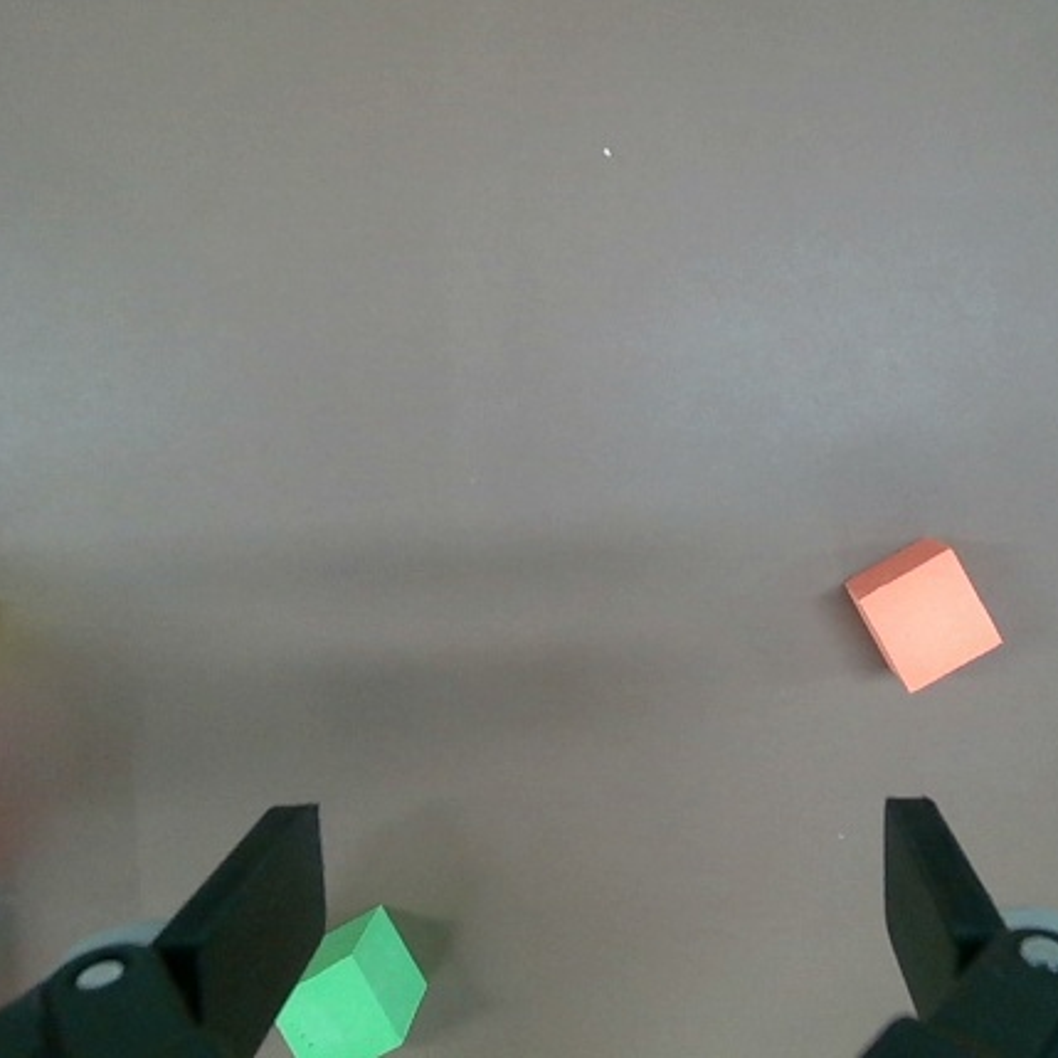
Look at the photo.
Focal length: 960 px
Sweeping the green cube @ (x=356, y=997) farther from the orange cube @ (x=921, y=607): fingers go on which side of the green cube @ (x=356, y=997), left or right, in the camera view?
right
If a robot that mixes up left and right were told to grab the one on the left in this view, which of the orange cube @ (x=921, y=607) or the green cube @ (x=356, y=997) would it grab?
the orange cube
